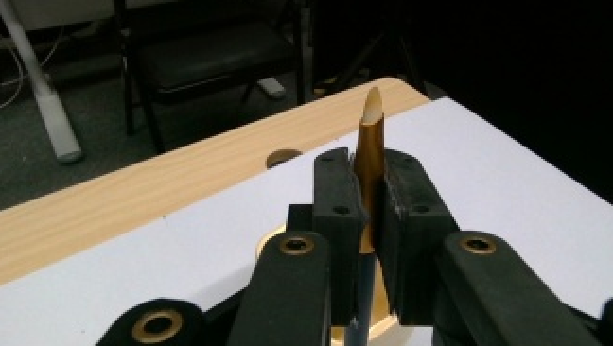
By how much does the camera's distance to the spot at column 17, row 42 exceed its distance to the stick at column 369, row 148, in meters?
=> 1.239 metres
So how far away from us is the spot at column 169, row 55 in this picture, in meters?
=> 0.994 metres
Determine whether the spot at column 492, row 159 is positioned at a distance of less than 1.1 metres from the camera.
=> yes
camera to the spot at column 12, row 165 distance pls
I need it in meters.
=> 1.304 metres
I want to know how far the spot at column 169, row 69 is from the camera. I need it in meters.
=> 0.957 metres
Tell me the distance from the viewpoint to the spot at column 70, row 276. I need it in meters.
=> 0.334 metres
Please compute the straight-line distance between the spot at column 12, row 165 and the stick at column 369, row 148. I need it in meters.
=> 1.505 metres
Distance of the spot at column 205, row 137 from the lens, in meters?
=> 1.436 metres
